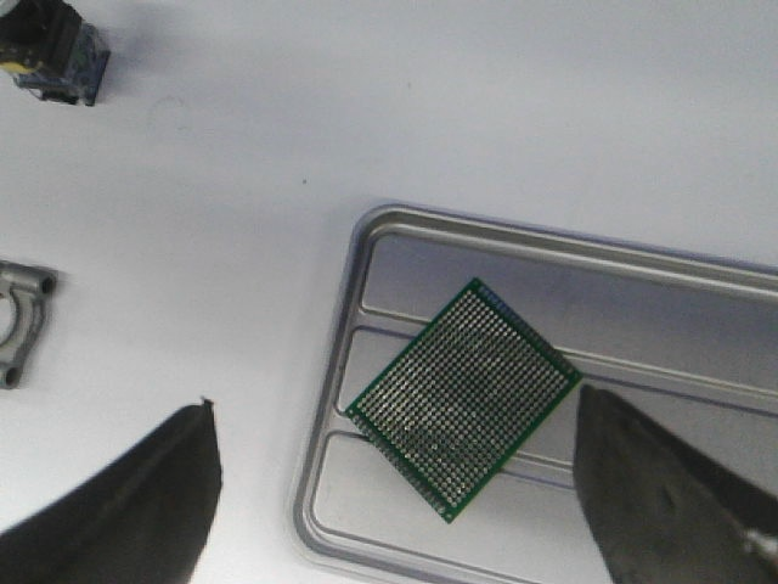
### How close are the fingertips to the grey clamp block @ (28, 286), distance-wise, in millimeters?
213

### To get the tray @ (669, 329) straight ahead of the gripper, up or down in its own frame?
down

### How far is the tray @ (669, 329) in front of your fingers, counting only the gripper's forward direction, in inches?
4.7

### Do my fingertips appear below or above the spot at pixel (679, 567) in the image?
Above.

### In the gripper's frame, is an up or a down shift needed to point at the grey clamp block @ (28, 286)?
down

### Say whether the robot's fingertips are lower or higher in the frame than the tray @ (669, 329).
Lower.

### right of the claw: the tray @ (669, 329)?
Yes.

